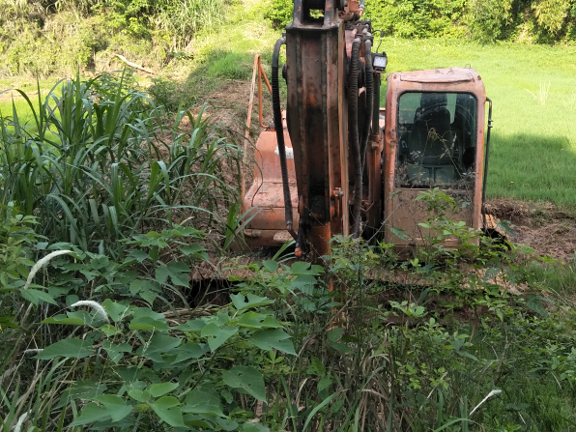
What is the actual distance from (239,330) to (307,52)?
6.40 ft

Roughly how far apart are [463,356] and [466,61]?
20.7m

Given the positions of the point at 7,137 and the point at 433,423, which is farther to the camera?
the point at 7,137

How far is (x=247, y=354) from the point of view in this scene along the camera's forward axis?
2.51 m

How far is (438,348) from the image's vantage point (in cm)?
295

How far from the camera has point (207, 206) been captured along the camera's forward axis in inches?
188

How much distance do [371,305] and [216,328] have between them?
1280 millimetres

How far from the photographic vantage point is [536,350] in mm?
3546

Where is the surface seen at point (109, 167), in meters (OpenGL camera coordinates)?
(-1.06, 0.29, -4.17)

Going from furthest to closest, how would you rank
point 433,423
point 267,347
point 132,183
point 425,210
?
point 425,210
point 132,183
point 433,423
point 267,347

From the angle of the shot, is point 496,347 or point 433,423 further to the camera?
point 496,347

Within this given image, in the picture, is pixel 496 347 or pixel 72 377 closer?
pixel 72 377

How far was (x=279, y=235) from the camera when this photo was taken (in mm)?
5510

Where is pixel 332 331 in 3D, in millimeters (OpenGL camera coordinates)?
(194, -485, -2828)

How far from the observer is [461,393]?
2908 millimetres

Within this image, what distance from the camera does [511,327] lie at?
375cm

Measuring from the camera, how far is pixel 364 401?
9.35 ft

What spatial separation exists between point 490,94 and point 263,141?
12.8 meters

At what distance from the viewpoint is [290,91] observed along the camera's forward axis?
3.85 meters

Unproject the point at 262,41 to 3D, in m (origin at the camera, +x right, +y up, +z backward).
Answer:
(-0.83, 5.87, -22.52)

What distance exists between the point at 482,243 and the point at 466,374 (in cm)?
106

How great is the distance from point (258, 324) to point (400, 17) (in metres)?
29.2

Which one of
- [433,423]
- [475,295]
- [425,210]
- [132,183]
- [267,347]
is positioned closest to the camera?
[267,347]
